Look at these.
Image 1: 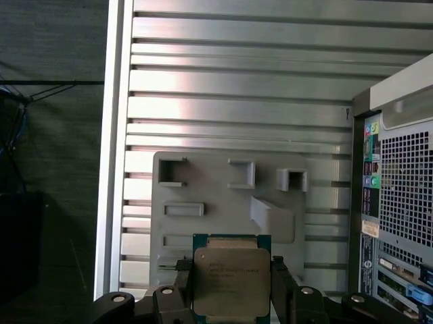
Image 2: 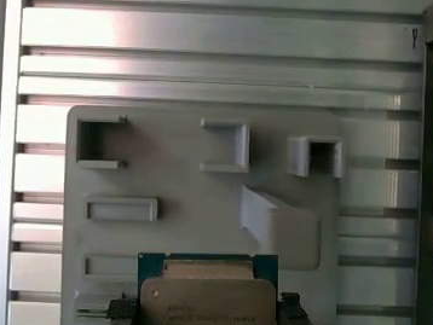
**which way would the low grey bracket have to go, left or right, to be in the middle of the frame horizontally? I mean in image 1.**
left

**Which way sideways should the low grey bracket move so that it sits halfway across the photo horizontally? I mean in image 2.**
left

